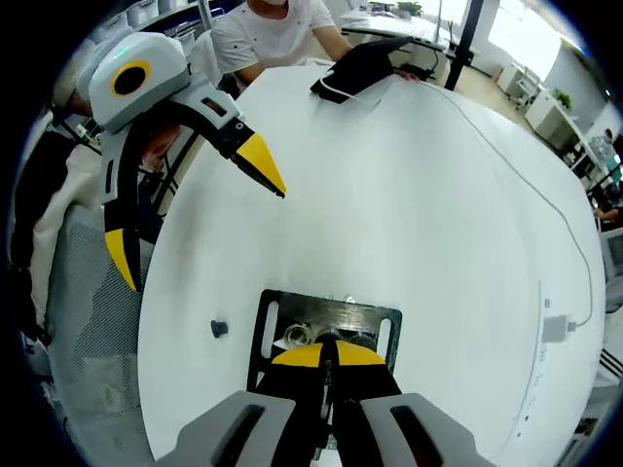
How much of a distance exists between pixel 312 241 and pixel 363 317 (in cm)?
9.8

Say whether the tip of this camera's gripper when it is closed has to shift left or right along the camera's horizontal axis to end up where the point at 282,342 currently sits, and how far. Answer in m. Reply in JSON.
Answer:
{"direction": "left", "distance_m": 0.034}

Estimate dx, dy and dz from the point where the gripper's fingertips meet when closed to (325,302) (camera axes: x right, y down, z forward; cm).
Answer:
(-0.2, -1.9, 2.7)

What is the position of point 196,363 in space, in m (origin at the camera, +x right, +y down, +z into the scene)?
(-0.142, 0.131, 0.171)

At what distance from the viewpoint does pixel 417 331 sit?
17.9 cm

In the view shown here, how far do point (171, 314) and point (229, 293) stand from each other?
9.0cm

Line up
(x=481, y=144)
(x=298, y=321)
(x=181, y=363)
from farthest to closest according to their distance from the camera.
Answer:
(x=481, y=144)
(x=181, y=363)
(x=298, y=321)

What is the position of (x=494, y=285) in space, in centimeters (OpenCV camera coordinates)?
(21.2, 4.9, 18.7)

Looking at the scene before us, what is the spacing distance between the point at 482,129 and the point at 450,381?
45.4cm

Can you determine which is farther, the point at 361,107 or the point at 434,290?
the point at 361,107

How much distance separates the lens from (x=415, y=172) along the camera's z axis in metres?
0.241

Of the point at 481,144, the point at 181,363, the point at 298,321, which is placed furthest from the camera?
the point at 481,144

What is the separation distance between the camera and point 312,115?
285mm

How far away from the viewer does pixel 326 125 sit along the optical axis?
0.898ft

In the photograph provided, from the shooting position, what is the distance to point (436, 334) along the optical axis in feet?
0.578

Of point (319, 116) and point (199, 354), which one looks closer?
point (199, 354)

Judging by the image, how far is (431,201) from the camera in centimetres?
22.6

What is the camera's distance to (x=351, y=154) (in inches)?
9.93

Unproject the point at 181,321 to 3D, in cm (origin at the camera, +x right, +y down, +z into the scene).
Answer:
(-16.4, 8.8, 18.7)

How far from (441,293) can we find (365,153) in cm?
19.8

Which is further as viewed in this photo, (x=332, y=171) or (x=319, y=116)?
(x=319, y=116)

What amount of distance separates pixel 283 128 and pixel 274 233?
17.5cm

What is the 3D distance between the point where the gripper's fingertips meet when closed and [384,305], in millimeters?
85

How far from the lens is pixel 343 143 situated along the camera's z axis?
0.851 ft

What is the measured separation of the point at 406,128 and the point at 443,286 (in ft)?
0.797

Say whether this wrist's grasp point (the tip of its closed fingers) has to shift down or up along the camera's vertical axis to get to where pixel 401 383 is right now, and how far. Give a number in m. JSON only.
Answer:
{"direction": "down", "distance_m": 0.076}

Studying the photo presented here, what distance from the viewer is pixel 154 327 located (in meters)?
0.184
